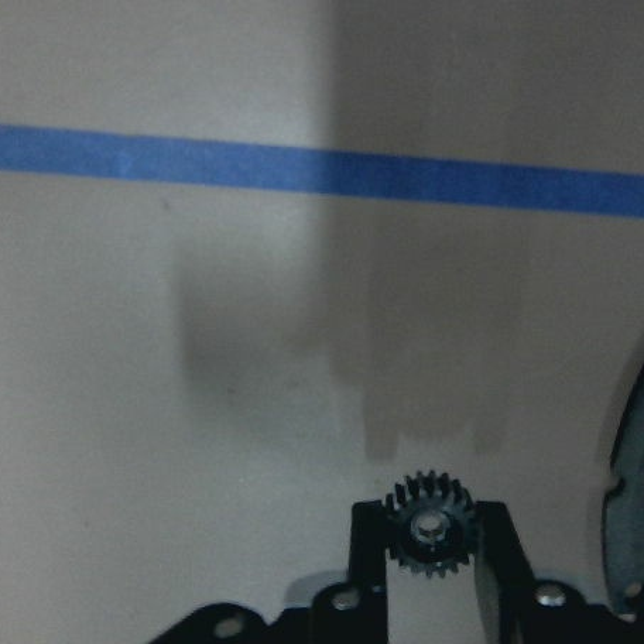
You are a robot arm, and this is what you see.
For the small black bearing gear, the width is 19 millimetres.
The distance from the camera to the small black bearing gear is 148 millimetres.
